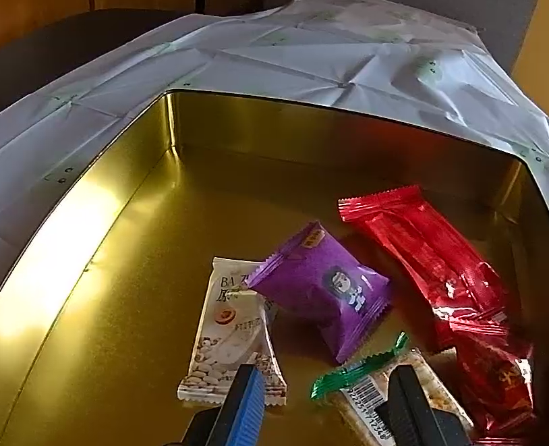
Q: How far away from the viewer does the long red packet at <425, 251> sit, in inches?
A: about 9.0 inches
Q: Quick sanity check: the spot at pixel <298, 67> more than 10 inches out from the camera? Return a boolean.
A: true
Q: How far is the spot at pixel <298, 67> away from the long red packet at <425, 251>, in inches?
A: about 11.8 inches
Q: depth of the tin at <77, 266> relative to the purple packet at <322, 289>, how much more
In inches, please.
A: about 1.4 inches
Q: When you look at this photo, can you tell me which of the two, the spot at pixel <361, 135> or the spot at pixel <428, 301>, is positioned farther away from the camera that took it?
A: the spot at pixel <361, 135>
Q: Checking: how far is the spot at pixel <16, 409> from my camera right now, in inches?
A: about 6.6 inches
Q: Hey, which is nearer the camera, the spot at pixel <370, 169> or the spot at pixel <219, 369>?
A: the spot at pixel <219, 369>
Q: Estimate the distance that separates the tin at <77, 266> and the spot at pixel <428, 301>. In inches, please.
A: about 7.9 inches
